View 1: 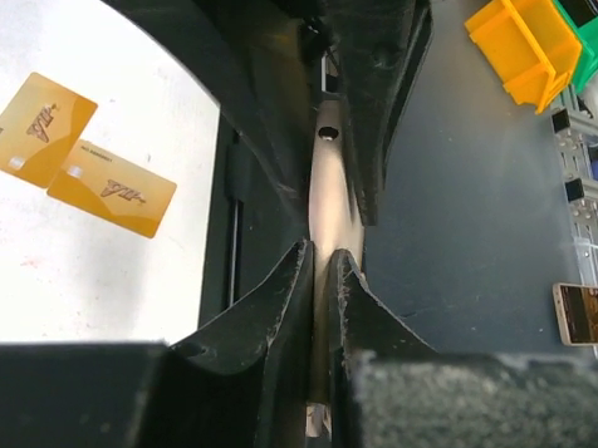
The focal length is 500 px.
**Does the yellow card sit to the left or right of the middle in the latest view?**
left

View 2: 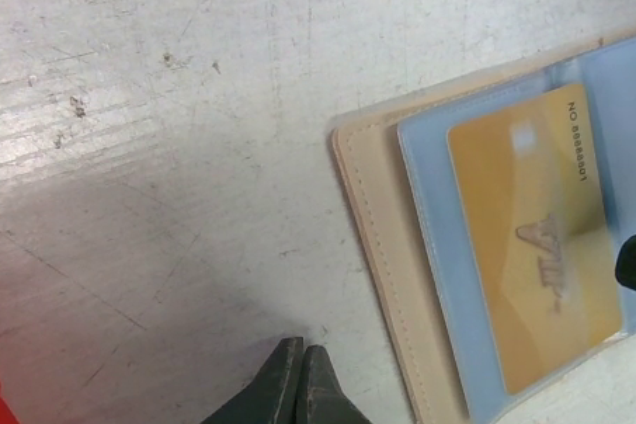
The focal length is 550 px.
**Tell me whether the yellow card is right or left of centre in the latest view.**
right

